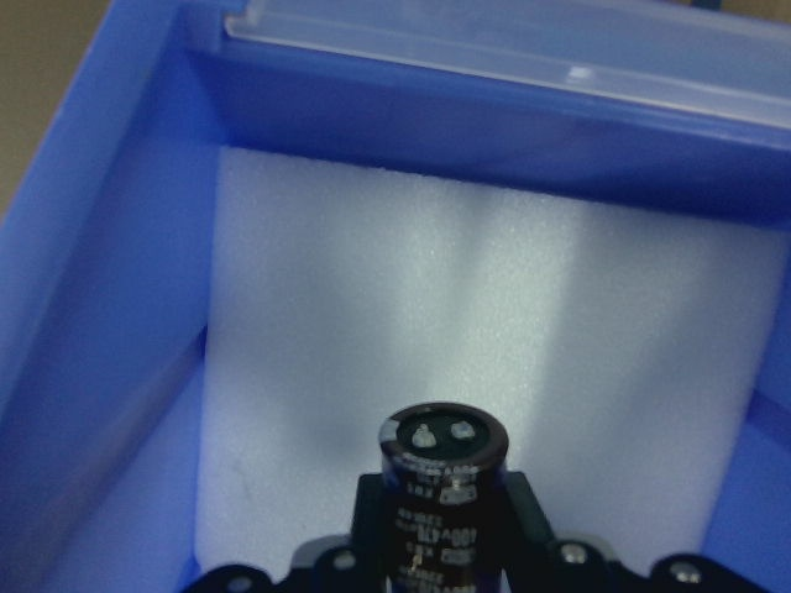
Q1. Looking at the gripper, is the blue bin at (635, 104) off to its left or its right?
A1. right

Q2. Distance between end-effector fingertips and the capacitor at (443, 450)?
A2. 4.0 centimetres

